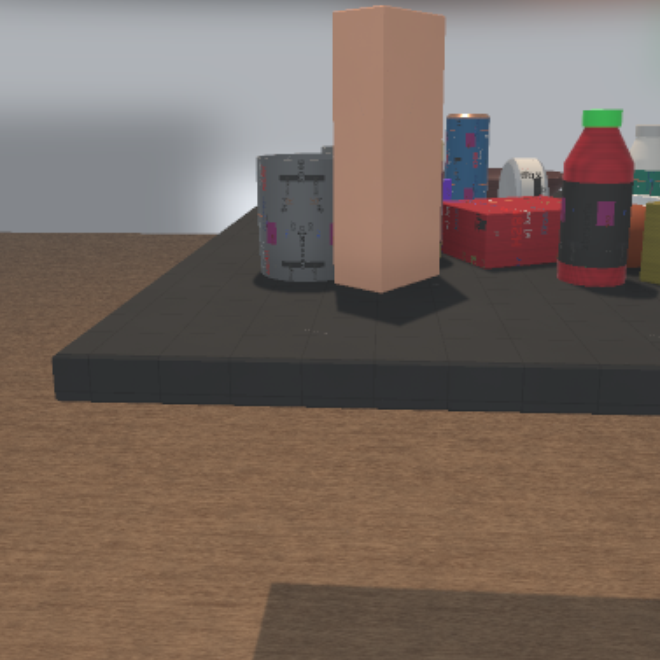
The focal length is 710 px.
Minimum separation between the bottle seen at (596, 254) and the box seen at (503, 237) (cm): 3.7
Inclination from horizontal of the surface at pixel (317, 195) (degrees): 90
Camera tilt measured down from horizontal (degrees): 18
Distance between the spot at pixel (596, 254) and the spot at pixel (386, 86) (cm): 21.4
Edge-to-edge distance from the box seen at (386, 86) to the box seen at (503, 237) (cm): 5.0
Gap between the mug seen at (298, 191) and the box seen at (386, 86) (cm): 0.6
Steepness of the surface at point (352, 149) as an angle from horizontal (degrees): 90
